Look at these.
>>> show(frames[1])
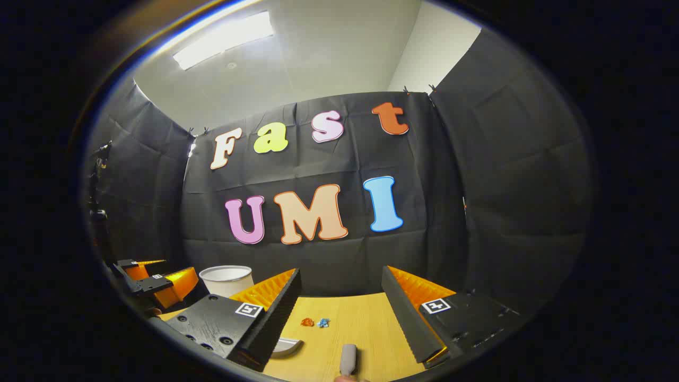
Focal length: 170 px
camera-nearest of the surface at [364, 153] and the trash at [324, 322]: the trash at [324, 322]
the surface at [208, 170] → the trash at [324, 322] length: 137 cm
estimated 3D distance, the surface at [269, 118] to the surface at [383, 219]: 115 cm
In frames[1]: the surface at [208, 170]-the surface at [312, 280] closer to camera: the surface at [312, 280]
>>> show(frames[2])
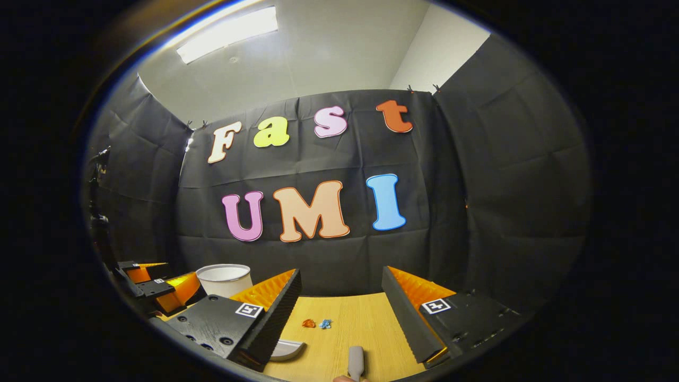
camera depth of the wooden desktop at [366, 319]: 49 cm
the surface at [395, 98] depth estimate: 104 cm
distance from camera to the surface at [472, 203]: 80 cm
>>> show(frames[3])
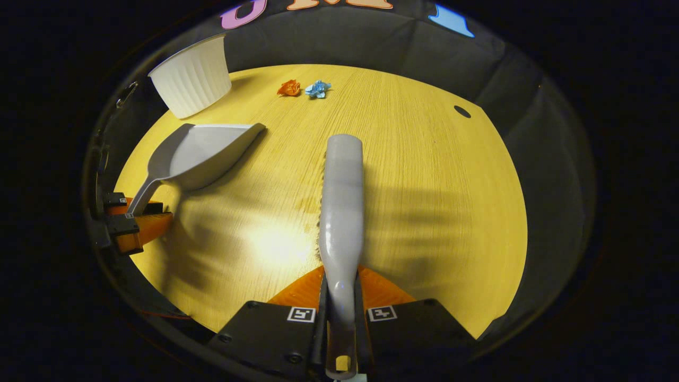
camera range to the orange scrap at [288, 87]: 28 cm
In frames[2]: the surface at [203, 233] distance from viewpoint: 86 cm
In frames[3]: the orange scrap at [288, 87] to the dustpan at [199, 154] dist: 24 cm
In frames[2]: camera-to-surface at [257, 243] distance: 85 cm
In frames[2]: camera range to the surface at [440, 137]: 94 cm
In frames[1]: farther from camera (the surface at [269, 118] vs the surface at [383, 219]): the surface at [269, 118]
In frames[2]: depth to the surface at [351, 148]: 95 cm
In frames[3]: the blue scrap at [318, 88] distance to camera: 28 cm
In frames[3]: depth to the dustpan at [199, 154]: 22 cm
